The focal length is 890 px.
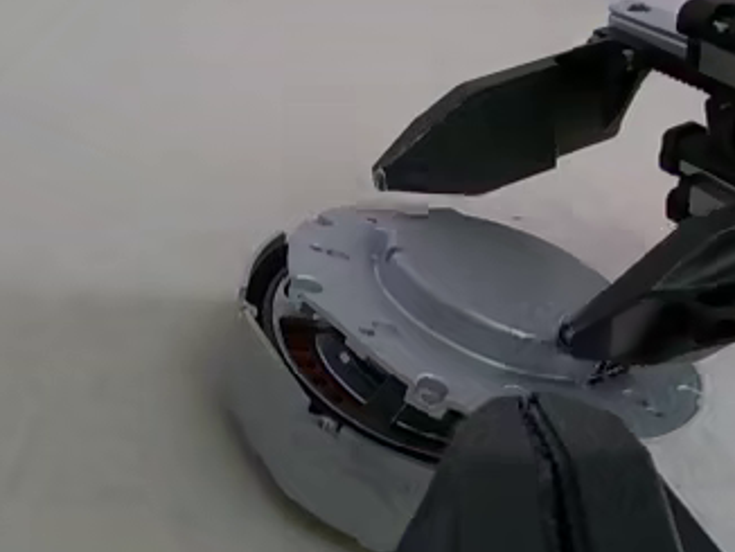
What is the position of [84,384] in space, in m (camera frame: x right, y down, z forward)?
(-0.065, 0.025, 0.208)

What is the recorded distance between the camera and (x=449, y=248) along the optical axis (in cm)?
20.1

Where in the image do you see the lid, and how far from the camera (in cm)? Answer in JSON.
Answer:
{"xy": [485, 303], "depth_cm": 18.2}

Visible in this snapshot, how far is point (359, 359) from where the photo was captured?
18.0cm

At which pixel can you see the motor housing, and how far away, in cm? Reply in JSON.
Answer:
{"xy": [310, 451], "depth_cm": 18.2}

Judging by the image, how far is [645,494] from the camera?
6.8 centimetres

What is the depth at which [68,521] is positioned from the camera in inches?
6.98

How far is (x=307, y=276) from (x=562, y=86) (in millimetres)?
82

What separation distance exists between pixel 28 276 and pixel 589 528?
0.199 metres

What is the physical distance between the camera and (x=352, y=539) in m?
0.190

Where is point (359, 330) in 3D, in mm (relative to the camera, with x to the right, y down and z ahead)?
(-1, 11, 177)

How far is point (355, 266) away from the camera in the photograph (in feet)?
0.639

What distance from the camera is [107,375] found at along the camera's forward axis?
21.3cm

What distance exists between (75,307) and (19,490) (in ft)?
0.197

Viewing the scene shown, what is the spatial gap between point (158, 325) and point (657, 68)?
13.9 cm

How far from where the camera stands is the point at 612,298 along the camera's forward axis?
0.525 feet
